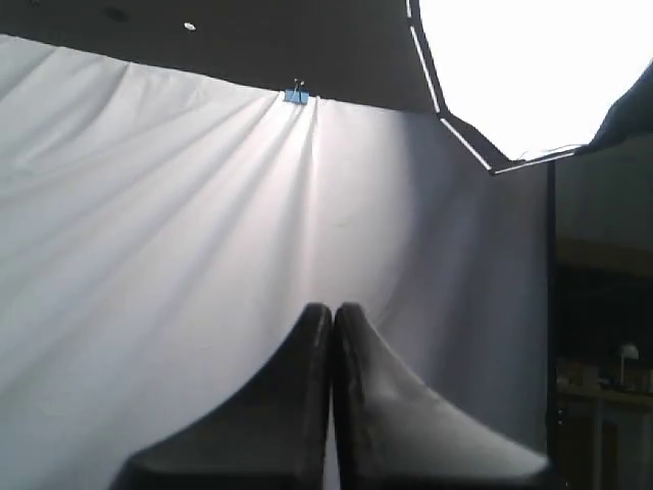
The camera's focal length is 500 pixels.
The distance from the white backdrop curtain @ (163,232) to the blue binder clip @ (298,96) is 439 mm.
